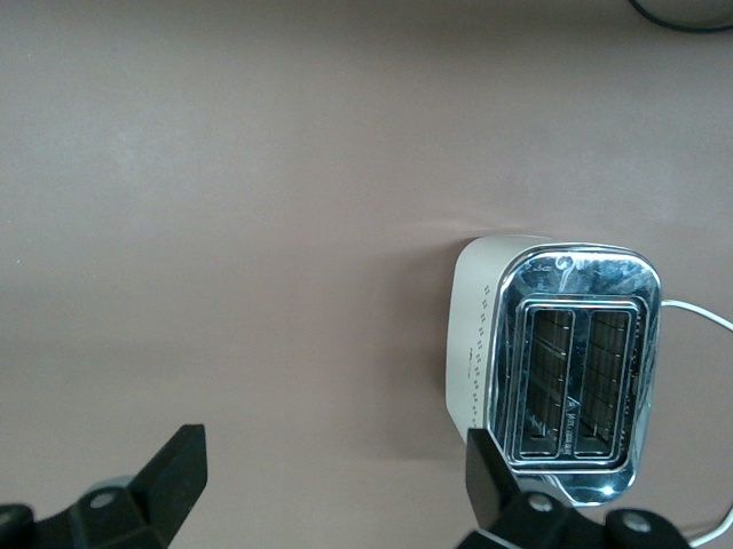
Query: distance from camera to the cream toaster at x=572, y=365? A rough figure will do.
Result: 40 cm.
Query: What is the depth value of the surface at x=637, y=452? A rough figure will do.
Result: 41 cm.
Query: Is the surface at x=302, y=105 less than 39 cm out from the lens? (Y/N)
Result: N.
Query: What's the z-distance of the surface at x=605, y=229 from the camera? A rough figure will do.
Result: 56 cm.
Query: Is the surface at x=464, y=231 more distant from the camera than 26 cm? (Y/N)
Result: Y.
